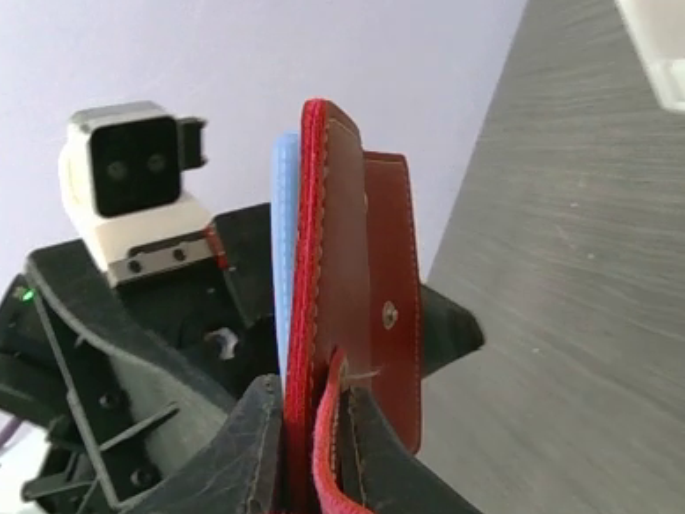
Has the spot at pixel column 539, row 381 got more than 0.64m of space between it and the camera? Write 1 for yes and 0 for no.
0

So how far away from us is the spot at pixel column 641, row 500 in this picture?
Depth: 0.357m.

How far from the camera would you say the spot at pixel column 590, row 32 is?
Estimated at 0.585m.

Depth ordering question: the spot at pixel column 95, row 129 in front of the spot at pixel column 55, row 507 relative to the camera? Write 1 for yes and 0 for no.
1

Checking: how far is the spot at pixel column 590, row 32 from the spot at pixel column 194, row 506?
They're about 0.578m apart.

Depth of the spot at pixel column 194, row 506 from the viewer?
About 0.080m from the camera.

How distant is the spot at pixel column 539, row 381 from the spot at pixel column 641, row 500?
About 0.136m, straight-line.

Is the spot at pixel column 36, row 340 less than 0.73m from the camera? Write 1 for yes and 0 for no.
1

